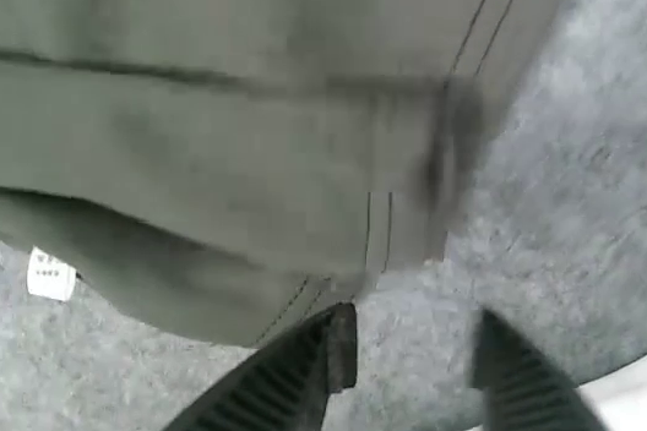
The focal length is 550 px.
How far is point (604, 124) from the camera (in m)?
0.177
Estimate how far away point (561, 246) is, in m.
0.190
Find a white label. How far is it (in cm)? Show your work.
Position in the image: (47, 276)
Edge pixels: (28, 269), (75, 281)
Apparent size = √((75 − 28)² + (281 − 269)²) = 49 px
Real size ≈ 1.5 cm
Distance from the camera = focal length × real size / apparent size = 550 × 1.5 / 49 = 16.8 cm
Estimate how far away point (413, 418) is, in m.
0.210
